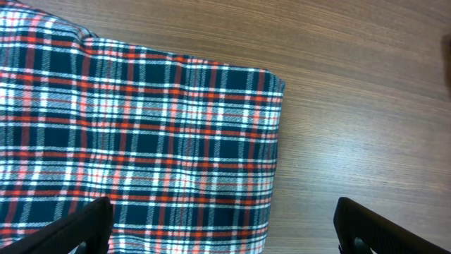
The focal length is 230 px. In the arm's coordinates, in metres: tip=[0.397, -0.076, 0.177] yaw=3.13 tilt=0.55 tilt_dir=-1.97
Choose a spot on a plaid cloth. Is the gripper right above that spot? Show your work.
Plaid cloth: pixel (139, 125)
Spot straight below the gripper: (193, 166)
Error right in the picture ≈ -0.054 m
Error up in the picture ≈ 0.041 m
Picture right, in the arm's axes = (cos(yaw), sin(yaw)) = (cos(3.13), sin(3.13)) = (-1.000, 0.012)
Picture up, in the arm's axes = (-sin(yaw), cos(yaw)) = (-0.012, -1.000)
Move = error right × picture right + error up × picture up = -0.054 × (-1.000, 0.012) + 0.041 × (-0.012, -1.000) = (0.054, -0.042) m
Target = tip + move = (0.397, -0.076) + (0.054, -0.042) = (0.451, -0.118) m
Length of the move = √(0.054² + (-0.042)²) = 0.068 m
Lined up (within 0.02 m)? 0.068 ≥ 0.02, so no
